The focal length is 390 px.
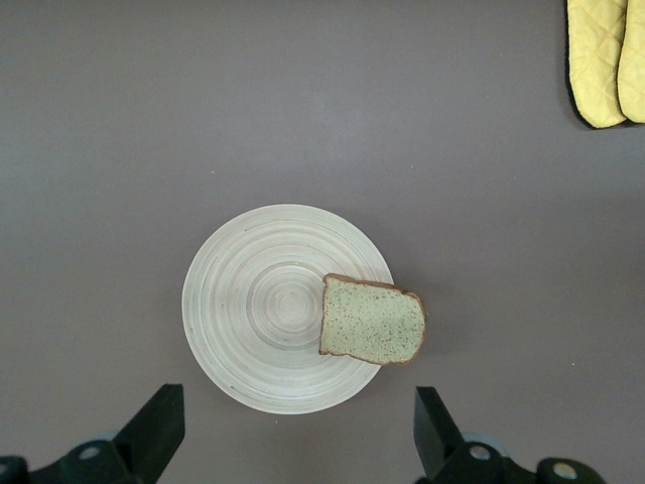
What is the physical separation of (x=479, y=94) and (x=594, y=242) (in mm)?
266

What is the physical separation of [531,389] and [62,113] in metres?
0.785

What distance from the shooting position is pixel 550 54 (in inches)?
20.57

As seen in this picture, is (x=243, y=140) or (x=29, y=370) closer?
(x=243, y=140)

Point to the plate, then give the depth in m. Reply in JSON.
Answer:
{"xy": [252, 313], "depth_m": 0.568}

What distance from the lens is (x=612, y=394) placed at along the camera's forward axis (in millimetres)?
580

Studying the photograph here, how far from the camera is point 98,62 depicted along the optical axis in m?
0.529

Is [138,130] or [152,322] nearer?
[138,130]

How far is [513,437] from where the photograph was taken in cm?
59.2

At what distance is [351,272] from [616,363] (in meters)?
0.418

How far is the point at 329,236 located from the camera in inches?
21.07

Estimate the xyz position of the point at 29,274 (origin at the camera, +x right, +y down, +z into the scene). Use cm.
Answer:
(-43.4, 4.2, 56.8)

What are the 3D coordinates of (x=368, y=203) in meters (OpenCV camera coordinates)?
(0.060, -0.061, 0.553)

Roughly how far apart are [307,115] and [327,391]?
39.1 cm

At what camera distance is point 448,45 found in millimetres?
522

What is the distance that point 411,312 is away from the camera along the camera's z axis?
50.6 centimetres

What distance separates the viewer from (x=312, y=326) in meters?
0.570
